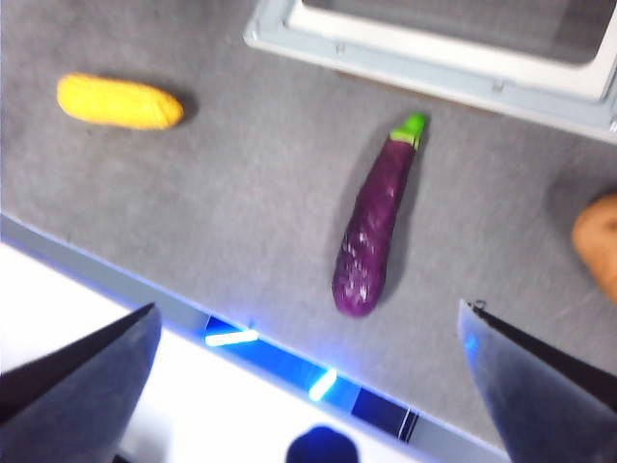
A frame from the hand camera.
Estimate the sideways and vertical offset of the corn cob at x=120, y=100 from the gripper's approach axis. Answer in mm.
Left 177 millimeters / up 38 millimeters.
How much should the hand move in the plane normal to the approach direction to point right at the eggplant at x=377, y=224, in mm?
Right 47 millimeters / down 42 millimeters.
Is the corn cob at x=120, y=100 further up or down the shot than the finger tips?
Up.
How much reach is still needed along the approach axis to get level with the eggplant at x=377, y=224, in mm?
193 millimeters.
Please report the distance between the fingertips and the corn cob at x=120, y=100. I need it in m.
0.348 meters.
